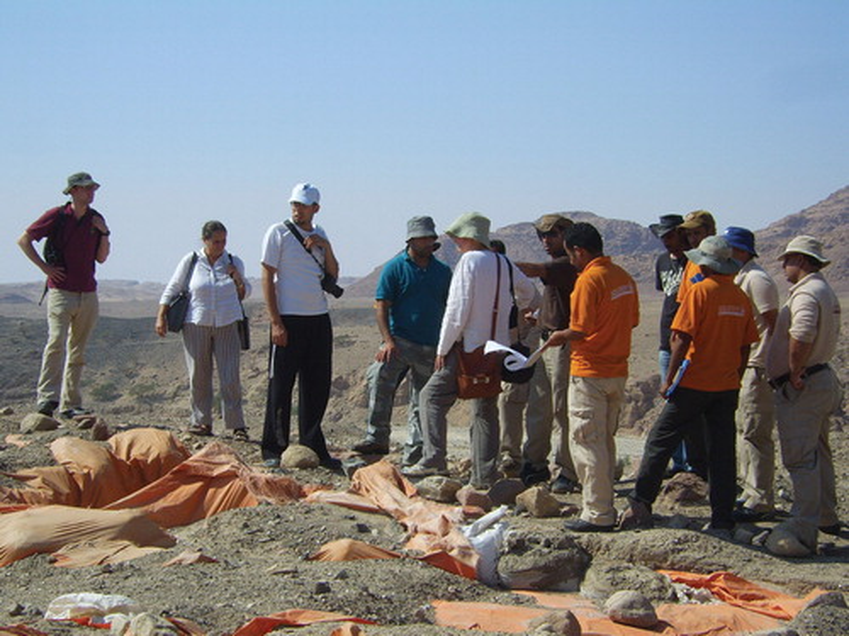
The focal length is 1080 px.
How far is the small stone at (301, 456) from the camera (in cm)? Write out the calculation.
Edge pixels: (280, 459), (318, 459)
Actual size ≈ 29.4 cm
Size in pixels = 318 - 280 = 38 px
Distance = focal length × actual size / size in pixels = 1080 × 29.4 / 38 = 835.6 cm
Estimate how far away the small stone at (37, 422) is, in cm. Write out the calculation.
Edge pixels: (20, 426), (60, 423)
Actual size ≈ 34.8 cm
Size in pixels = √((60 - 20)² + (426 - 423)²) = 40 px
Distance = focal length × actual size / size in pixels = 1080 × 34.8 / 40 = 939.6 cm
